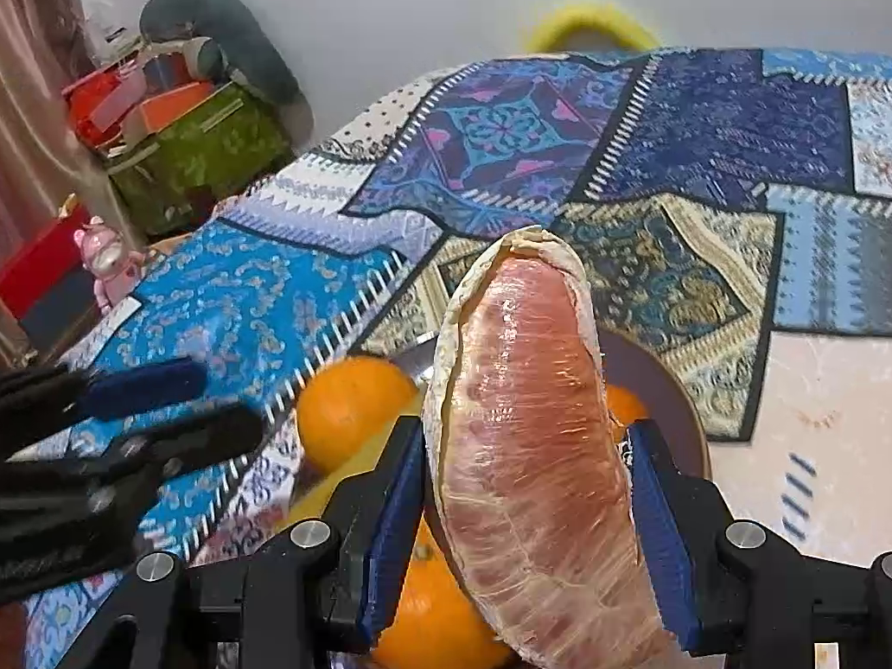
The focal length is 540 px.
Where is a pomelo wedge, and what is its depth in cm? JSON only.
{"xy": [530, 478], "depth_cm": 9.9}
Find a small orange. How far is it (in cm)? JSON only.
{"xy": [353, 396], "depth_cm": 23.0}
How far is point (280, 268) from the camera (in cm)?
40.1
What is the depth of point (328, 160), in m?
0.501
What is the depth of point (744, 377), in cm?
25.3
